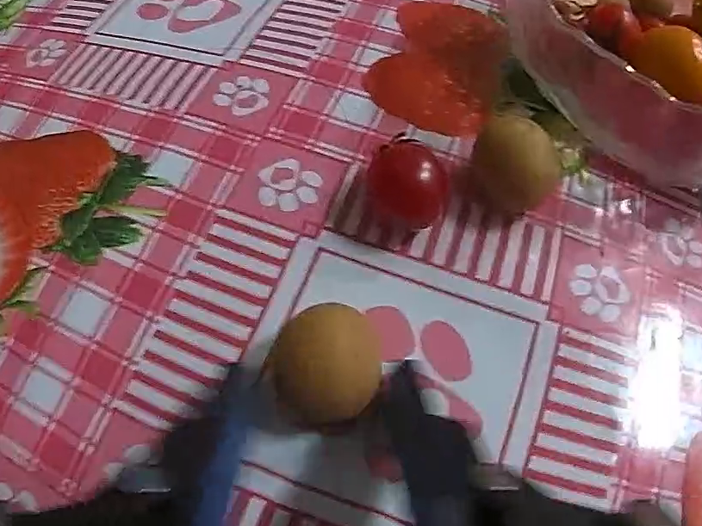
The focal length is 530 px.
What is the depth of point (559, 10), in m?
0.15
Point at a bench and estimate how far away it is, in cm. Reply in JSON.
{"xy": [192, 2], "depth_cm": 20.6}
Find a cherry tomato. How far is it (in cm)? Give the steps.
Position in the image: (407, 182)
Edges: (406, 138), (406, 234)
Size in the image = 234 - 138 = 96 px
Real size ~ 2.6 cm
Depth = focal length * real size / size in the image = 530 * 2.6 / 96 = 14.4 cm
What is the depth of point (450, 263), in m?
0.14
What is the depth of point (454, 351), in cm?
13.2
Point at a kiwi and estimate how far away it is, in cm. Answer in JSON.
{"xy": [515, 161], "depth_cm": 13.5}
